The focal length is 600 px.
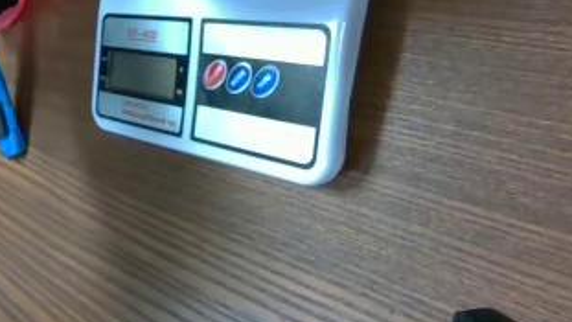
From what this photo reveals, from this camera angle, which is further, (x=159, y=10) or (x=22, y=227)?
(x=22, y=227)

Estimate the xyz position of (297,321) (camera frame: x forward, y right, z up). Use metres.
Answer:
(0.256, 0.003, -0.066)

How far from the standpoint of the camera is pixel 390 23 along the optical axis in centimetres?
23.6

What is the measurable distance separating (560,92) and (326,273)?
107 mm

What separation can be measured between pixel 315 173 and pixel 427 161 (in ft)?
0.133

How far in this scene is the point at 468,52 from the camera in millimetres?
219

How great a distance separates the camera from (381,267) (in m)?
0.236

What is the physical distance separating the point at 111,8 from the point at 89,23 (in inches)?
2.15

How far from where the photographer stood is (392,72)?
235mm

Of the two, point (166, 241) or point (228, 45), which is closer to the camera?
point (228, 45)

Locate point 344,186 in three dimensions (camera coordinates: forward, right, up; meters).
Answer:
(0.245, 0.022, -0.010)

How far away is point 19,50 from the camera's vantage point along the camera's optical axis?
393mm

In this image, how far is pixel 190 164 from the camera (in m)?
0.294

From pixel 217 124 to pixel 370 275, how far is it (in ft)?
0.290

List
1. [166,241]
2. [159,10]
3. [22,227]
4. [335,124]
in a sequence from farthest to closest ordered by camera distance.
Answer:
[22,227], [166,241], [159,10], [335,124]

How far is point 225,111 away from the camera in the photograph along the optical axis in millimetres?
258

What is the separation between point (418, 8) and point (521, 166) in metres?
0.068

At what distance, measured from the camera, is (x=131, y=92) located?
294mm

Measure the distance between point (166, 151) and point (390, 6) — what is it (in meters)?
0.134

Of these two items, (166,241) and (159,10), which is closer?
(159,10)

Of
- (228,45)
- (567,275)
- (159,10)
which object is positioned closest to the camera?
(567,275)

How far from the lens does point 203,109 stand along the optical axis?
0.266m

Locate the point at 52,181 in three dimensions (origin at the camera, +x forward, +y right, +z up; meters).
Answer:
(0.362, -0.147, -0.013)
